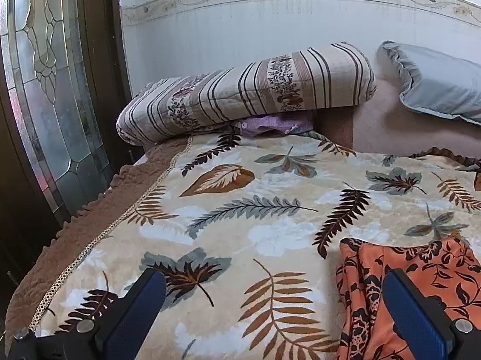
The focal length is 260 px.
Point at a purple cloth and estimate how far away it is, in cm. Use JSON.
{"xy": [273, 125], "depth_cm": 67.6}
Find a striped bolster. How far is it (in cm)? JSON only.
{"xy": [248, 91], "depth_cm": 59.1}
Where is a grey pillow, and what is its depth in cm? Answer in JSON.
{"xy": [464, 96], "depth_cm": 53.9}
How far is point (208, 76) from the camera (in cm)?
72.0
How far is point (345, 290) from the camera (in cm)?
31.3
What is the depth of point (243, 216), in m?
0.490
